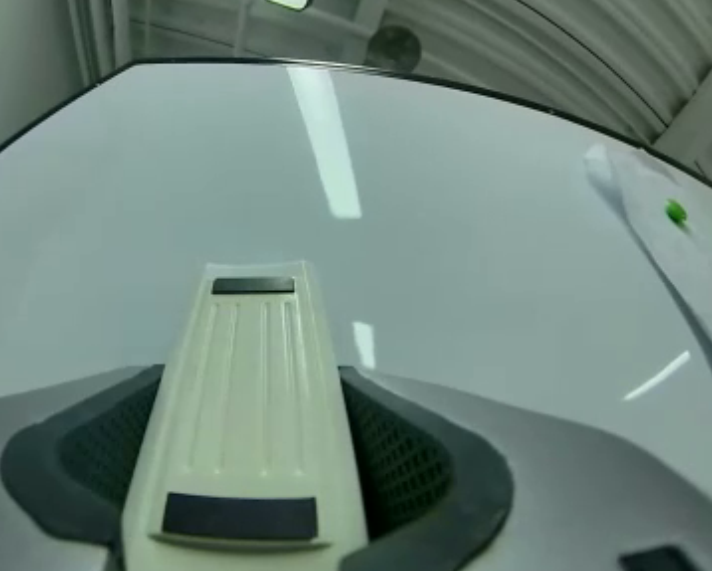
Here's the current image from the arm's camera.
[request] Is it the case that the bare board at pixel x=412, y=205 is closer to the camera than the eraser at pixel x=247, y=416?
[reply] no
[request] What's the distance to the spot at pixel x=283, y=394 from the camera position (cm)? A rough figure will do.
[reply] 10 centimetres
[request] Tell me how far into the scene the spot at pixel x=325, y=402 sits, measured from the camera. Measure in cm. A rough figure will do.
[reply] 10 centimetres
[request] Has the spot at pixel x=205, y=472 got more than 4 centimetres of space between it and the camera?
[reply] yes
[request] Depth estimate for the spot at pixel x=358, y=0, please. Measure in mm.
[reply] 1031 millimetres
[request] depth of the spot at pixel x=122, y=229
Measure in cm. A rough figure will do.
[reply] 15 centimetres
